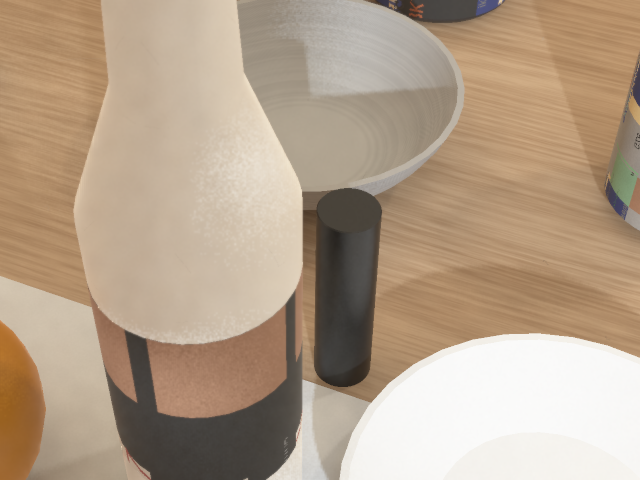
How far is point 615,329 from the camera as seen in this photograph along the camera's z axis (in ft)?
1.432

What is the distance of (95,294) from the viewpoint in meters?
0.286

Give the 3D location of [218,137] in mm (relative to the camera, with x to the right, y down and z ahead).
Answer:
(-24, -24, 251)

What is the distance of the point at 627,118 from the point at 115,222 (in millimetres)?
265

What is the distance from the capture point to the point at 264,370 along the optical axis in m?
0.300

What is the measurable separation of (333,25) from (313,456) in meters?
0.231

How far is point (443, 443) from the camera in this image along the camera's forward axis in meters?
0.387

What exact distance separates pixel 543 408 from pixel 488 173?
0.457 ft

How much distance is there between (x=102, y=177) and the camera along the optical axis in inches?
10.28

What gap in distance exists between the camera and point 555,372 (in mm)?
401

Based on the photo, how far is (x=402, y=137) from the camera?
0.503 meters

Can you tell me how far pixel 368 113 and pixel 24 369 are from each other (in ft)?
0.767

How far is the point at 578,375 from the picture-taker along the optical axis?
40.0 centimetres

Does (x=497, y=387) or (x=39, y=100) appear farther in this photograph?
(x=39, y=100)

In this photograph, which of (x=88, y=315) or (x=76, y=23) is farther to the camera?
(x=76, y=23)

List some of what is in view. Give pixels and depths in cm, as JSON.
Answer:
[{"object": "cylinder", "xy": [345, 284], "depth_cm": 37.2}]

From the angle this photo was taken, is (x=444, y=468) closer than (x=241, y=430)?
No

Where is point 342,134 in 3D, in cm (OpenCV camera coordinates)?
(1.1, -5.0, 51.4)
